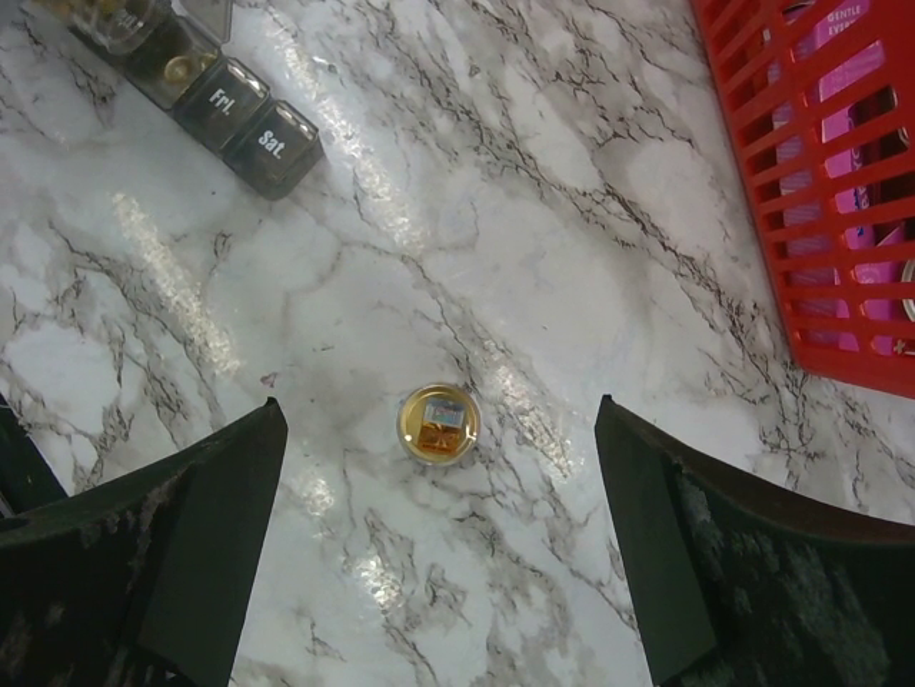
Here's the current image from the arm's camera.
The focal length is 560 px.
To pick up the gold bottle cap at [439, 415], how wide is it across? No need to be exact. 38 millimeters.
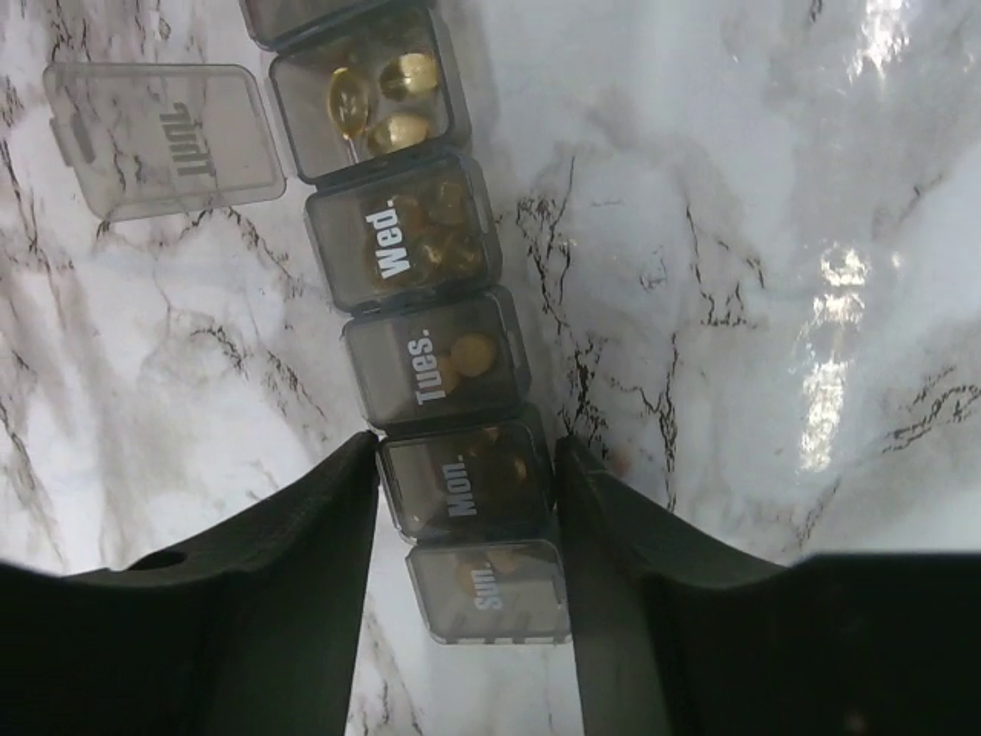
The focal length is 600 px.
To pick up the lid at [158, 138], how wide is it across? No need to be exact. 37 millimeters.
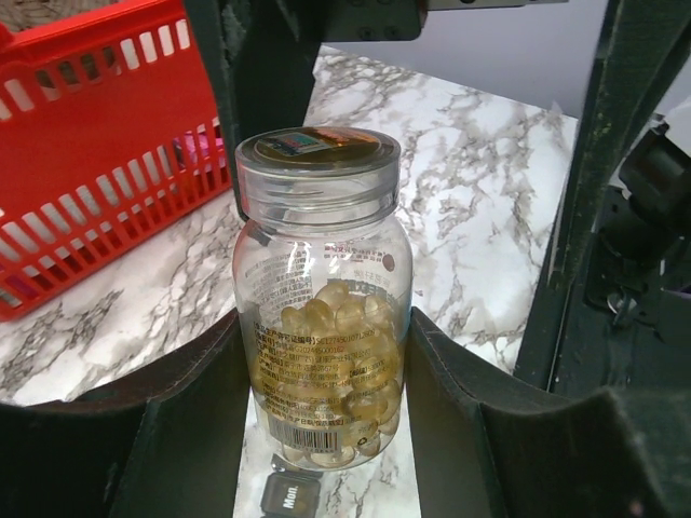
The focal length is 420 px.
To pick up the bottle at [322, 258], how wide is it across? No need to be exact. 47 millimeters.
